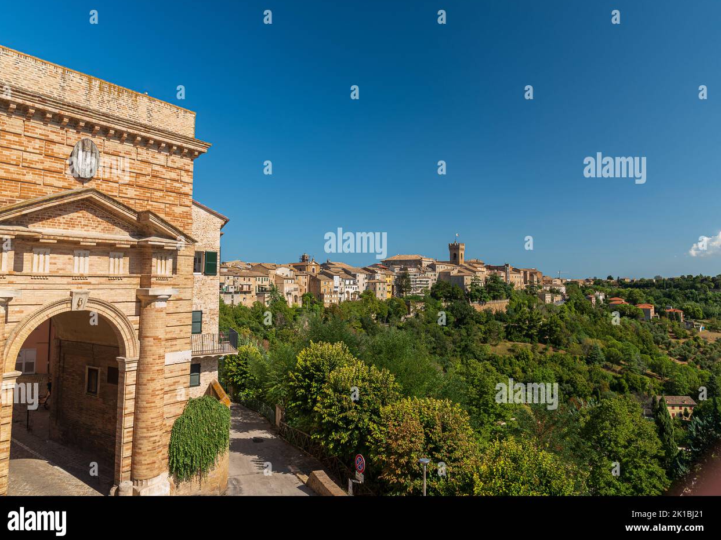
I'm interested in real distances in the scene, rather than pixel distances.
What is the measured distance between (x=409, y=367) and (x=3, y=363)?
62.8 feet

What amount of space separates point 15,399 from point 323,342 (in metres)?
15.3

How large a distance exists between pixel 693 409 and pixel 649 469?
42.2m

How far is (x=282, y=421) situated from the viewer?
24.9 m

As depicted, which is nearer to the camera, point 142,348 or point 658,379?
point 142,348

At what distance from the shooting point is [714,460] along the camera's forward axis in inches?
1090

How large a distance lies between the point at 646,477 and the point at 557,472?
67.6ft

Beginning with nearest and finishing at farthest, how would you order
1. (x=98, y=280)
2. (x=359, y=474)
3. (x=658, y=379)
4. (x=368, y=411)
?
(x=98, y=280) < (x=359, y=474) < (x=368, y=411) < (x=658, y=379)

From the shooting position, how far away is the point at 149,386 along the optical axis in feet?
45.3

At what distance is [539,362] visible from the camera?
7827 cm

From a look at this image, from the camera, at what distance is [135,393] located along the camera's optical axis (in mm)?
13772

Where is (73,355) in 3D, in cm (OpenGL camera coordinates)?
(-1131, -337, -1631)

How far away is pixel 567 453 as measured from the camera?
94.6 feet

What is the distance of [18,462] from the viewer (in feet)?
49.1

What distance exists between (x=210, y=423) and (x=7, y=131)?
437 inches

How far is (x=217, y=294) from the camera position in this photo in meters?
20.2

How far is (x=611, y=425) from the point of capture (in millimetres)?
31457

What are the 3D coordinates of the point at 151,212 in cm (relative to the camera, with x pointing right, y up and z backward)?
(-694, 191, -1379)

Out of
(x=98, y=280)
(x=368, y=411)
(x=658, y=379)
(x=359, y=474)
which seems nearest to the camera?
(x=98, y=280)

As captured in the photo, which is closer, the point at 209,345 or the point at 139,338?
the point at 139,338

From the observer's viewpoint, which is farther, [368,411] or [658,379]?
[658,379]

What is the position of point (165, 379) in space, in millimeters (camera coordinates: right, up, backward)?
(-6795, -3800, -14430)
